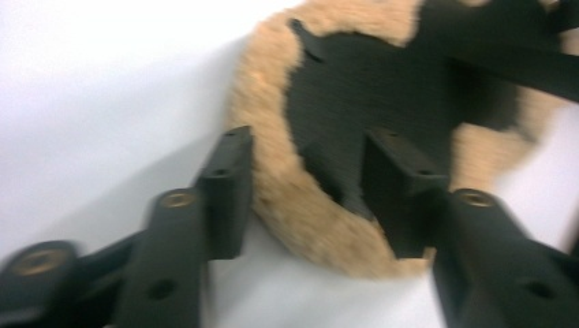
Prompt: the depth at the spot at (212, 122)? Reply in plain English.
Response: Approximately 5.0 inches.

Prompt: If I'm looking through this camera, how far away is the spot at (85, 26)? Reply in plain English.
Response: Depth: 4.8 inches.

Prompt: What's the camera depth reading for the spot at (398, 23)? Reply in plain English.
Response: Maybe 6.0 inches.

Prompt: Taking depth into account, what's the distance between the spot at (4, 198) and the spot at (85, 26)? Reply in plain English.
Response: It comes to 2.9 inches.

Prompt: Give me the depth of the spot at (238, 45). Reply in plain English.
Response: Around 5.7 inches.

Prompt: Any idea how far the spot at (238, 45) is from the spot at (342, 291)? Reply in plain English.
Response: 4.9 inches or so.

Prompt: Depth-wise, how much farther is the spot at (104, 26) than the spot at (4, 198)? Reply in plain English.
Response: By about 1.2 inches.

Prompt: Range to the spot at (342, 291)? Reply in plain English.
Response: About 4.9 inches from the camera.

